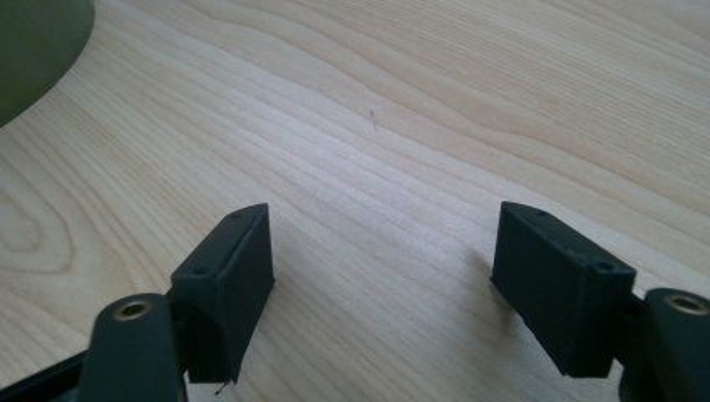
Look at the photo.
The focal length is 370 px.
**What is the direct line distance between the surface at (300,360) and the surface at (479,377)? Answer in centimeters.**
4.6cm

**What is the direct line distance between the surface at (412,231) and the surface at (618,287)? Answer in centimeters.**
6.0cm

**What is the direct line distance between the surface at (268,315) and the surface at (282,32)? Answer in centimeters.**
12.5cm

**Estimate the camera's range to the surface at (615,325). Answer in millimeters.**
62mm

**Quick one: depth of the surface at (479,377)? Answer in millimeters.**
93mm

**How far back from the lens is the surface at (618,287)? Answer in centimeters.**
6.0cm

